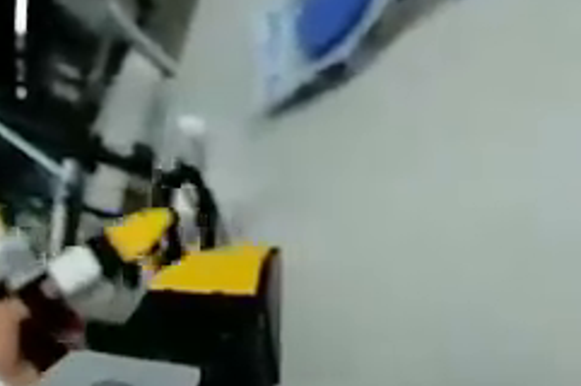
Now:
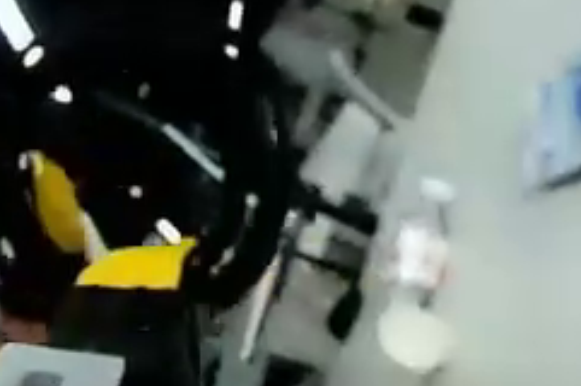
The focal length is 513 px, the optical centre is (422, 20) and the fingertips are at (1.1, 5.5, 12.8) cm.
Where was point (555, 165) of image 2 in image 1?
[276, 91]
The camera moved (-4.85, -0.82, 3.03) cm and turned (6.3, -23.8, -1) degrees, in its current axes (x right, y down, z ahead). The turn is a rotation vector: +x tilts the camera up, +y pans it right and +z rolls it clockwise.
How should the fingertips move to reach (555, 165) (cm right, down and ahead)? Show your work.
Same point in image 1: (276, 91)
Lens distortion: too large to triangulate
Depth by eye ≈ 36.9 cm
Right of the camera ≈ 10.1 cm
Down from the camera ≈ 11.0 cm
From the fingertips = (right, down, depth) − fingertips = (10.1, 11.0, 36.9) − (1.1, 5.5, 12.8) = (9.0, 5.5, 24.1) cm
Is that point where the fingertips would close? no
